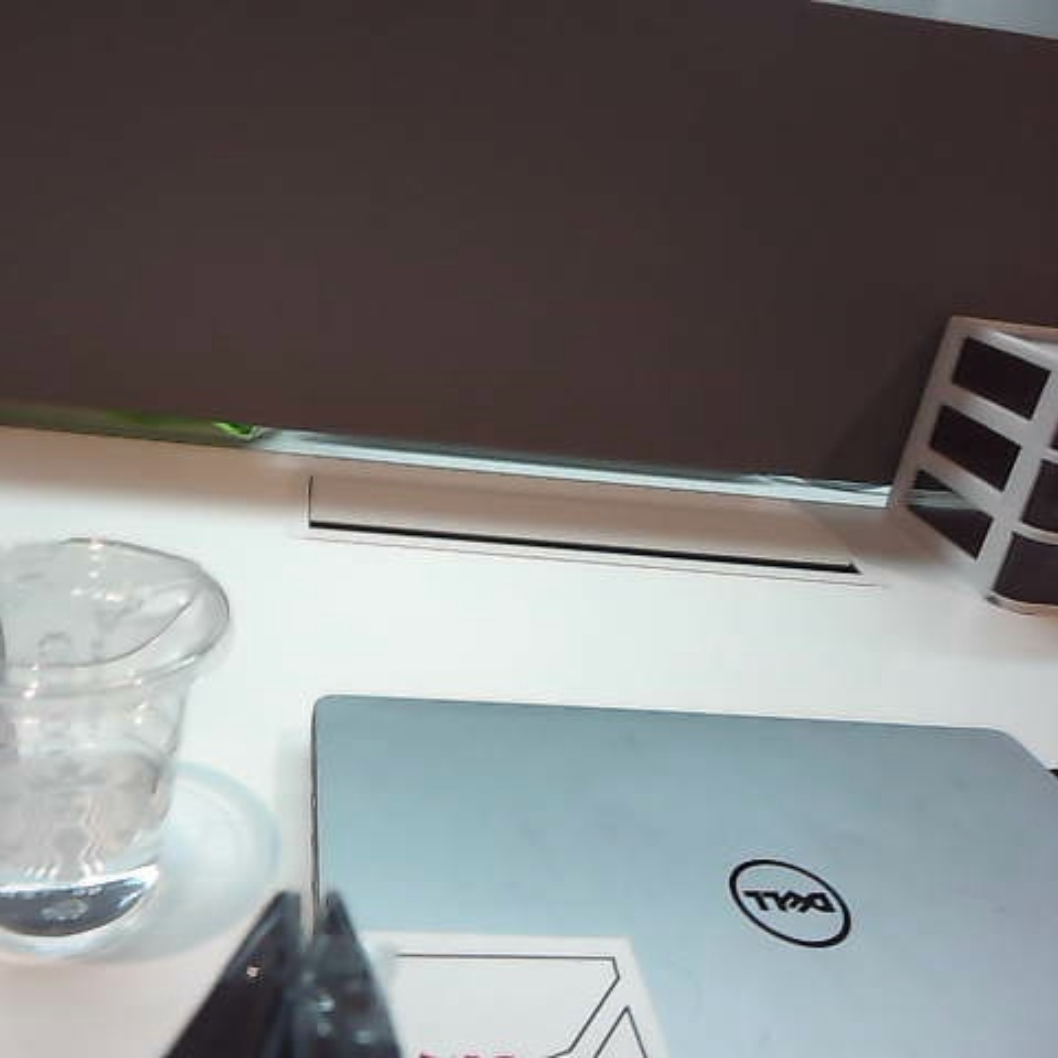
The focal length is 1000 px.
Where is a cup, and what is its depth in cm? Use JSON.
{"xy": [58, 651], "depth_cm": 28.9}
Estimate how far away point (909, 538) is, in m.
0.748
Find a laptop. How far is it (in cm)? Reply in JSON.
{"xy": [825, 887], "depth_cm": 35.1}
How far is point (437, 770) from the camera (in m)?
0.384
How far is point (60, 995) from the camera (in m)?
0.297
